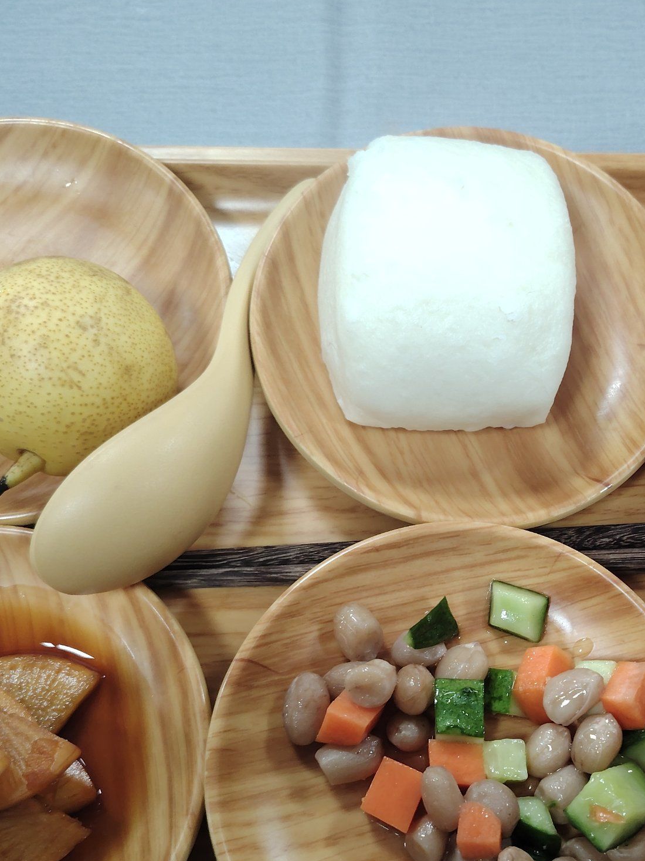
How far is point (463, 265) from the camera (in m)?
0.293
